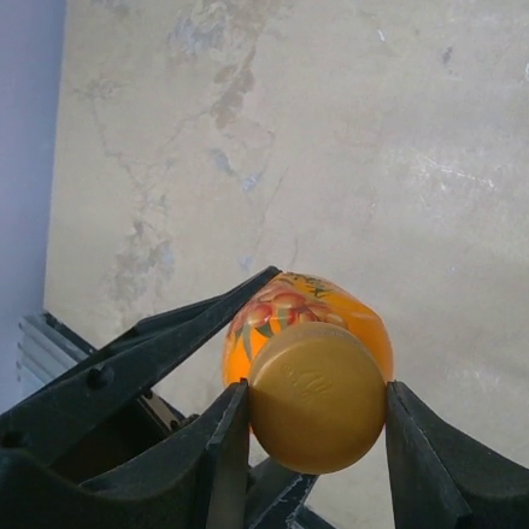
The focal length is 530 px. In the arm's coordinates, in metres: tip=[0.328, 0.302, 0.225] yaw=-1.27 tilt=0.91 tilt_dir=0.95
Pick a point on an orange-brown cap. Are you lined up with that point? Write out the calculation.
Orange-brown cap: at (316, 397)
Going straight down, the gripper lands at: (318, 399)
Gap right in the image ~ 0.005 m
Gap up in the image ~ 0.004 m
Image right, in the arm's axes = (cos(yaw), sin(yaw)) = (cos(-1.27), sin(-1.27)) = (0.296, -0.955)
Image up, in the arm's axes = (-sin(yaw), cos(yaw)) = (0.955, 0.296)
Move = gap right * image right + gap up * image up = 0.005 * (0.296, -0.955) + 0.004 * (0.955, 0.296) = (0.005, -0.004) m
Goal = tip + move = (0.328, 0.302) + (0.005, -0.004) = (0.333, 0.298) m
Distance to move = sqrt(0.005**2 + (-0.004)**2) = 0.006 m
Lined up (within 0.02 m)? 0.006 < 0.02, so yes
